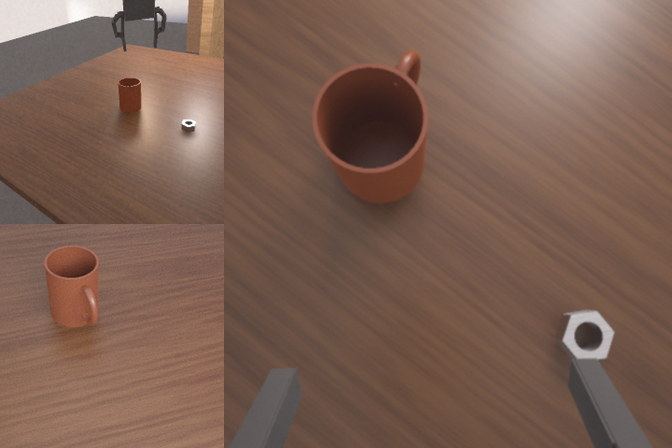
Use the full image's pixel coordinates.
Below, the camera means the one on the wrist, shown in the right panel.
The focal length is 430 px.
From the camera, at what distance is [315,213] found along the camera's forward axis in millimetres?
373

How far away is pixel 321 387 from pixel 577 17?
0.418 m

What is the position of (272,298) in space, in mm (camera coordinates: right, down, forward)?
(-151, 64, 359)

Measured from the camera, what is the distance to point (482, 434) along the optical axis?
356mm

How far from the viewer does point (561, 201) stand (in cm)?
39.4

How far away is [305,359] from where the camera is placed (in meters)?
0.353

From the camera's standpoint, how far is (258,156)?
377 millimetres

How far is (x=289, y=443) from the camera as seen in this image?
1.122 feet

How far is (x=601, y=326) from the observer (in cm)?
35.8

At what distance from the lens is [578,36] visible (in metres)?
0.422

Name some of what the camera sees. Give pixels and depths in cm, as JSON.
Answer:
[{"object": "nut", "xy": [598, 335], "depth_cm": 36.6}, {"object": "mug", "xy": [374, 127], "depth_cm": 38.6}]

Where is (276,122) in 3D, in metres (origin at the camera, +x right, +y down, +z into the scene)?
(-0.157, -0.092, 0.383)
